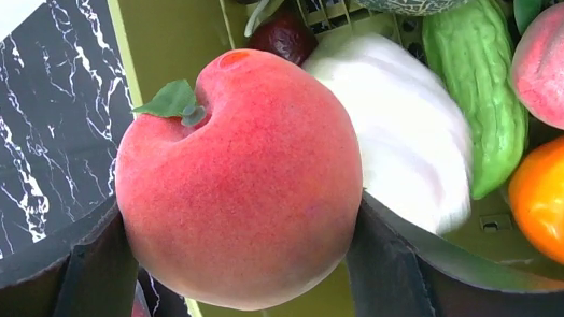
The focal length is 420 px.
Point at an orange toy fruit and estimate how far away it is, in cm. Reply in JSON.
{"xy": [550, 184], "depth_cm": 23.1}
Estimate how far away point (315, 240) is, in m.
0.108
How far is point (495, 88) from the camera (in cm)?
24.1
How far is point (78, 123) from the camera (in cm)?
48.2
